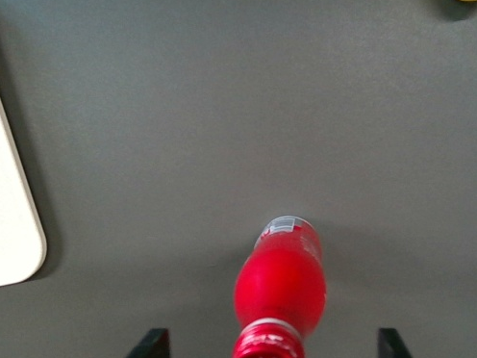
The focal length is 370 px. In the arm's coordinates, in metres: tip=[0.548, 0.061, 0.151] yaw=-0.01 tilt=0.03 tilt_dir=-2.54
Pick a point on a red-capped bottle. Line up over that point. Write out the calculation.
Red-capped bottle: pixel (277, 305)
Where the gripper would land: (269, 336)
Gap right in the image ≈ 0.003 m
Gap up in the image ≈ 0.013 m
Image right, in the arm's axes = (cos(yaw), sin(yaw)) = (cos(-0.01), sin(-0.01)) = (1.000, -0.010)
Image up, in the arm's axes = (-sin(yaw), cos(yaw)) = (0.010, 1.000)
Move = gap right × image right + gap up × image up = 0.003 × (1.000, -0.010) + 0.013 × (0.010, 1.000) = (0.003, 0.013) m
Target = tip + move = (0.548, 0.061) + (0.003, 0.013) = (0.551, 0.074) m
Distance to move = √(0.003² + 0.013²) = 0.013 m
Lined up before moving (within 0.02 m)? 0.013 < 0.02, so yes
